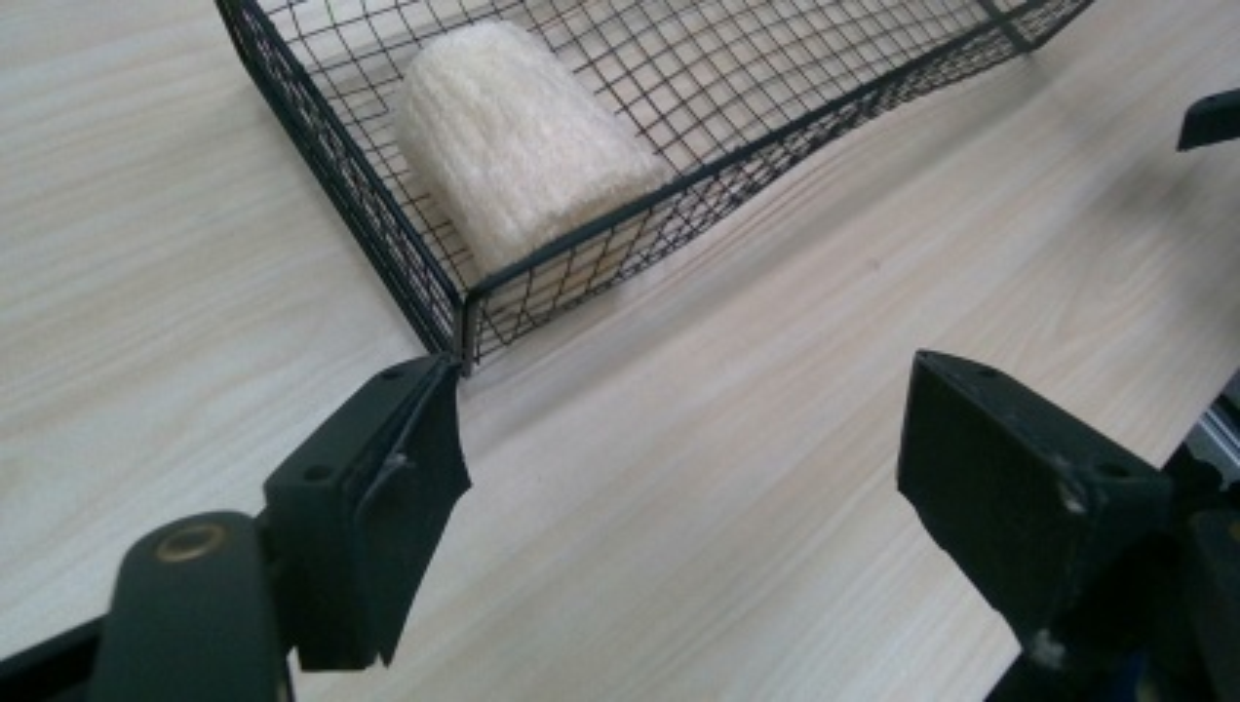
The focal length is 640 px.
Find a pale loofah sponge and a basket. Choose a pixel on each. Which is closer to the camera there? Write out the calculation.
Pale loofah sponge: at (527, 159), depth: about 17.8 cm
Basket: at (741, 80), depth: about 29.3 cm
Comparison: 17.8 < 29.3
Closer: pale loofah sponge
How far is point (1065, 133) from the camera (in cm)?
34.1
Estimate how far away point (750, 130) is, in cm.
28.5
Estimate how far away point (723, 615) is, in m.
0.217
